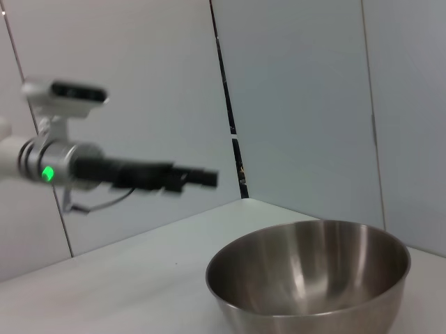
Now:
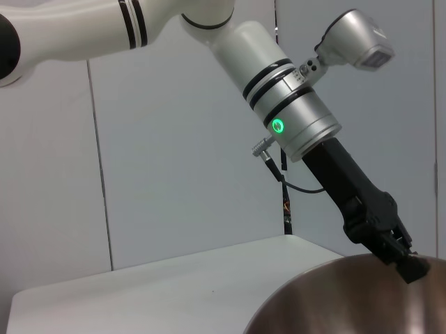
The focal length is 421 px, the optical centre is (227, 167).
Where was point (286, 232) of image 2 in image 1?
[242, 196]
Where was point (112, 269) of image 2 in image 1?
[71, 256]
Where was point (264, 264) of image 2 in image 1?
[224, 230]
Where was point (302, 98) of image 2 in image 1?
moved
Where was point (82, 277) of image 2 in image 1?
[42, 268]
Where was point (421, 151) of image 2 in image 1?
[359, 104]
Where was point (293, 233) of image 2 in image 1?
[249, 196]
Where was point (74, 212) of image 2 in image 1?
[23, 204]
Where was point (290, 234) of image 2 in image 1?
[247, 198]
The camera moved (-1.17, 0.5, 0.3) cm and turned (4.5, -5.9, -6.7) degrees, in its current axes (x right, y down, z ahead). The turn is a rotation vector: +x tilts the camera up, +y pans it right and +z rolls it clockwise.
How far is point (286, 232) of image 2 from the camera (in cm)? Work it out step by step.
Same point in image 1: (242, 196)
Lens distortion: small
Without the rotation = (242, 196) rotated by (-4.5, 5.9, 6.7) degrees = (280, 234)
Parallax in x = 280 - 286 = -6 px, too small to triangulate
Depth: about 101.0 cm
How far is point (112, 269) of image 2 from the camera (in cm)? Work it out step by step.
Same point in image 1: (71, 256)
Lens distortion: small
Without the rotation = (71, 256) rotated by (-4.5, 5.9, 6.7) degrees = (105, 271)
Parallax in x = 105 - 112 = -7 px, too small to triangulate
Depth: about 85.0 cm
